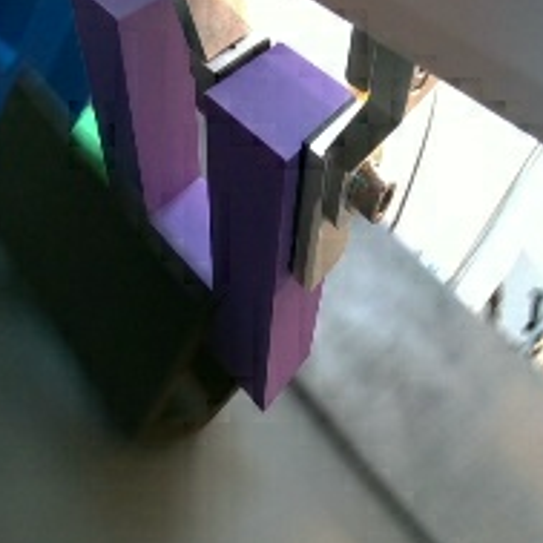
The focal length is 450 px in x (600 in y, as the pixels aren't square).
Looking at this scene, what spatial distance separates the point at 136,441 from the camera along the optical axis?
0.15 m

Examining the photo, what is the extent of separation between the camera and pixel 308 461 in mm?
274

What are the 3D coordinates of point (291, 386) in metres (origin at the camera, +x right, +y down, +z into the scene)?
(0.017, 0.072, 0.375)

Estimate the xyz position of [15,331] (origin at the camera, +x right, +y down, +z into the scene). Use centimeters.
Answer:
(-8.6, 1.5, 14.6)

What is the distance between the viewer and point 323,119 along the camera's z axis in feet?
0.39

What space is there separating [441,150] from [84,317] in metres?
0.50

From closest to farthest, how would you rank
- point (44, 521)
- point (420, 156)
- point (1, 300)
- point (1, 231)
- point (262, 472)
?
point (44, 521) < point (1, 300) < point (1, 231) < point (262, 472) < point (420, 156)

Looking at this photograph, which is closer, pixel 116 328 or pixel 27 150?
pixel 116 328

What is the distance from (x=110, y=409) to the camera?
0.15 metres

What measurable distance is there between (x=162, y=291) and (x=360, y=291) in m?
0.31

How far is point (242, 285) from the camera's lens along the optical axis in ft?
0.48

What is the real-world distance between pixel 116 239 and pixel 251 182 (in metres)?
0.06

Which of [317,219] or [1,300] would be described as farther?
[1,300]

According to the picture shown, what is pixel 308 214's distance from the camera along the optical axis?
121 millimetres

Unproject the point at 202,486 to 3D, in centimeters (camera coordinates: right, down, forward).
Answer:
(-2.6, 6.1, 16.4)

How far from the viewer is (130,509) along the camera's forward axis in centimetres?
12.5

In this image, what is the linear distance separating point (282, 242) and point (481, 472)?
1.026 ft

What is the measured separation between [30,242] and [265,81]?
109 millimetres

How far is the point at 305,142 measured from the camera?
0.374 feet

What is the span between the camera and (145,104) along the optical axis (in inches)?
6.36

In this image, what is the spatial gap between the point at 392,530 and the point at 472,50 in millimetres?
280

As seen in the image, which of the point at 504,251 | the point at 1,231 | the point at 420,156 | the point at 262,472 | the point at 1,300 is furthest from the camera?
the point at 420,156

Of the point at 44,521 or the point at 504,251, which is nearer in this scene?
the point at 44,521
